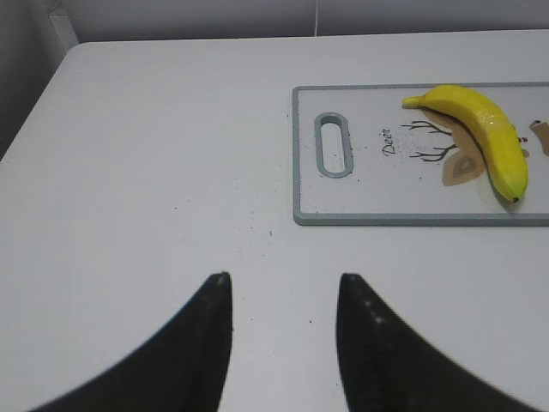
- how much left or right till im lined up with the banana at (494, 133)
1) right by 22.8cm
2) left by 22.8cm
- 1
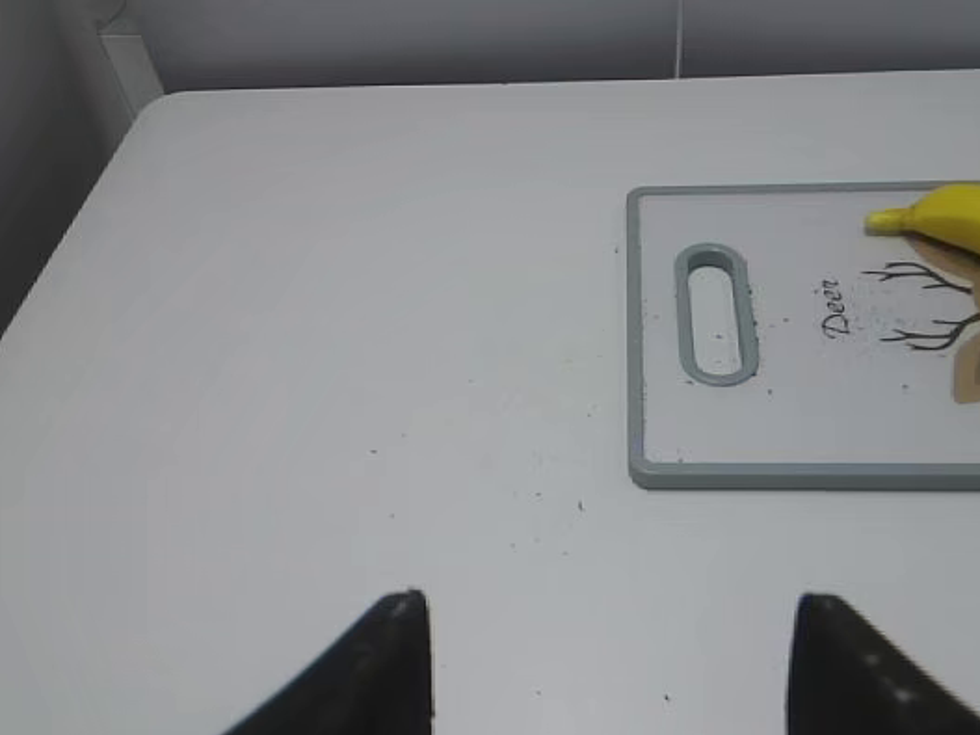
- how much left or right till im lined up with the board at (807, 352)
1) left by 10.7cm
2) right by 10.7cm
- 2
